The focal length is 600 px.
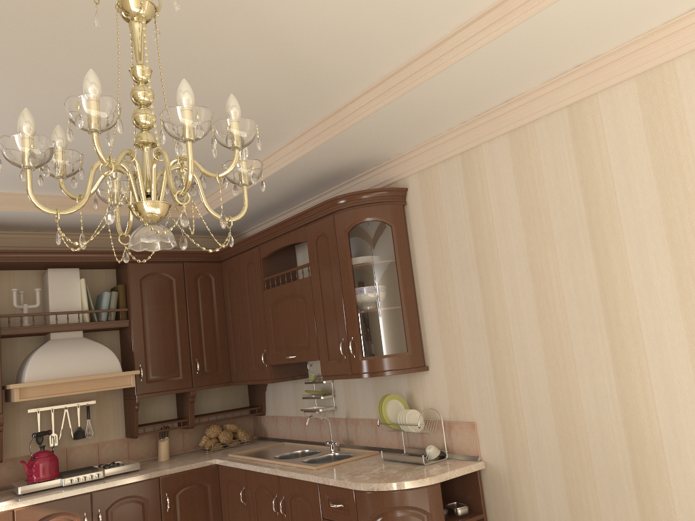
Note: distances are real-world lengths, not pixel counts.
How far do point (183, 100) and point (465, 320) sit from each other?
2226 millimetres

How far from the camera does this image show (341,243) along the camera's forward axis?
11.2 feet

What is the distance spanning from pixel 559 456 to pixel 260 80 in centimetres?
207

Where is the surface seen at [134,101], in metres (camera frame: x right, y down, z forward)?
(-0.47, -0.35, 1.32)

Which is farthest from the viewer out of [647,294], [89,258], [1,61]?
[89,258]

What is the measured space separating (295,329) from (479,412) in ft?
4.30

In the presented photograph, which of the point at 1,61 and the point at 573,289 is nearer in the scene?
the point at 1,61

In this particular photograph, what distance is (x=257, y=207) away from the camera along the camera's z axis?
13.8ft

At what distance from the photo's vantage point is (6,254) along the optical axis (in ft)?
12.4

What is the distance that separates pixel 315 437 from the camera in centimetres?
414

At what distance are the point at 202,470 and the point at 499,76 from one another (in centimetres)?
304

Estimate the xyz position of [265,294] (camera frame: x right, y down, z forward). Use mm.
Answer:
(-562, 233, 4100)

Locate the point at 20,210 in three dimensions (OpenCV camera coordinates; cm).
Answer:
(-197, -30, 363)

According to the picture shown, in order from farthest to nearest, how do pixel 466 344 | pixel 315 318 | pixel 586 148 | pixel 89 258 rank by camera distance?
pixel 89 258
pixel 315 318
pixel 466 344
pixel 586 148

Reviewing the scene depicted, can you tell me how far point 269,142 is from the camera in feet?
10.7

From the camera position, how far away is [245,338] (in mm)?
4337

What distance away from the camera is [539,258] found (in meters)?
2.71

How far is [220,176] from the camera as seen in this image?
4.20ft

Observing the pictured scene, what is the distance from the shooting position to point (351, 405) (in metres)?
3.84

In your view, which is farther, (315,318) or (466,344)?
(315,318)

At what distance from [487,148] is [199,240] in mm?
2729

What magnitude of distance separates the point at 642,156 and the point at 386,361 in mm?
1598
